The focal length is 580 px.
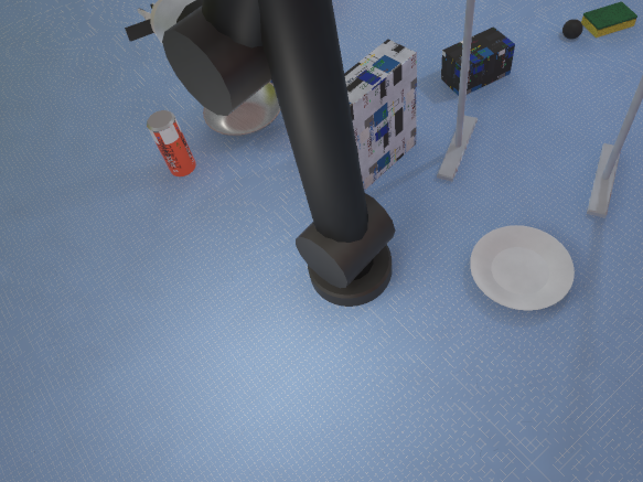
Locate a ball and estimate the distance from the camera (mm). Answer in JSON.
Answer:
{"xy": [572, 29], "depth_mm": 1184}

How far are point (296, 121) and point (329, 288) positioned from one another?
337mm

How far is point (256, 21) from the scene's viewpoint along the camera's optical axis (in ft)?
1.823

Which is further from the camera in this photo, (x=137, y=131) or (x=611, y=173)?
(x=137, y=131)

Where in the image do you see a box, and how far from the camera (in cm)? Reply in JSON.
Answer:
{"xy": [483, 61], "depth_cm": 111.1}

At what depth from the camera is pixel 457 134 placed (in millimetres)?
1045

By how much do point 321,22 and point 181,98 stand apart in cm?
78.3

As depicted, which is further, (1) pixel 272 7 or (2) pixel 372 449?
(2) pixel 372 449

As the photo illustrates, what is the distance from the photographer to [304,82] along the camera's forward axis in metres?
0.601

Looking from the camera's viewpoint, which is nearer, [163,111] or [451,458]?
[451,458]

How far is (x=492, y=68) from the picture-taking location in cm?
114.0

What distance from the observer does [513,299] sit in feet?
2.907

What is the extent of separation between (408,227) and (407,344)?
21.7cm

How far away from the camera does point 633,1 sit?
49.46 inches

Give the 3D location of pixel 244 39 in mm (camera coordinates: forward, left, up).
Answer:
(572, 77, 201)

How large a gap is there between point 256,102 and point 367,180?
34.1 centimetres

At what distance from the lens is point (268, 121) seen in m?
1.177

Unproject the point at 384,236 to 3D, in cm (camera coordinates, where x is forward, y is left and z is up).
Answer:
(86.6, -9.4, 0.7)

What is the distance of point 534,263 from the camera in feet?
3.033

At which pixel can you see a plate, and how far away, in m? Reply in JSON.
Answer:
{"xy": [522, 267], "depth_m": 0.923}
